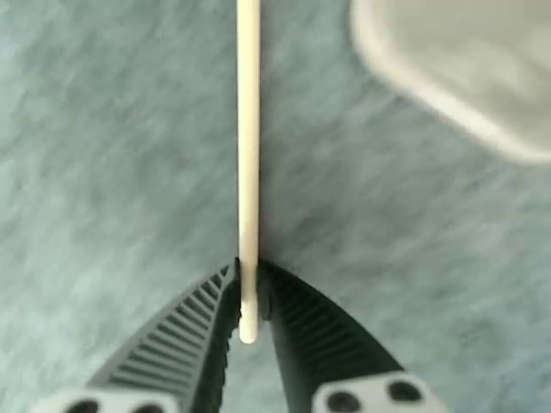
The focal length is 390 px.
What depth would a depth sensor at the camera report for pixel 356,364? (Unit: cm) Roughly is fine. Number only.
Answer:
8
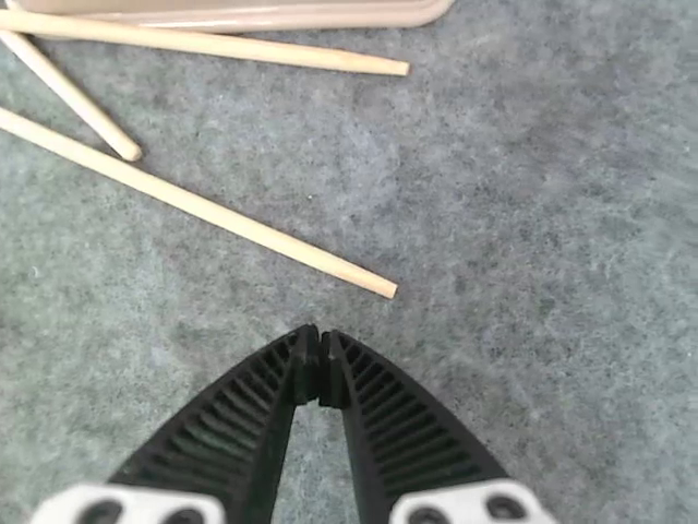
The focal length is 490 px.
What depth would a depth sensor at the camera report for pixel 72,80? (Unit: cm) Roughly is fine. Number only.
Answer:
15
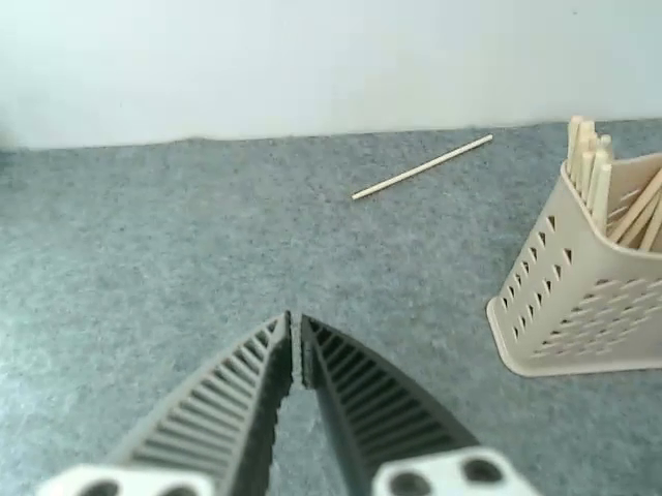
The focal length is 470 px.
What depth would a depth sensor at the camera report for pixel 432,181? (Unit: cm) Roughly is fine. Number only.
Answer:
50
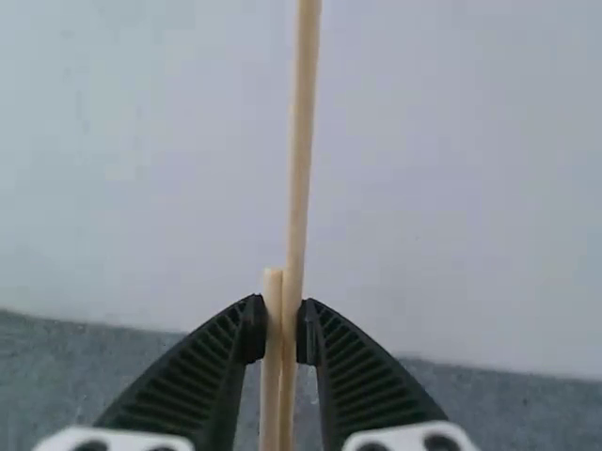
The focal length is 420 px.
What depth would a depth sensor at the camera report for pixel 159,139? (Unit: cm) Roughly is fine. Number only.
Answer:
35
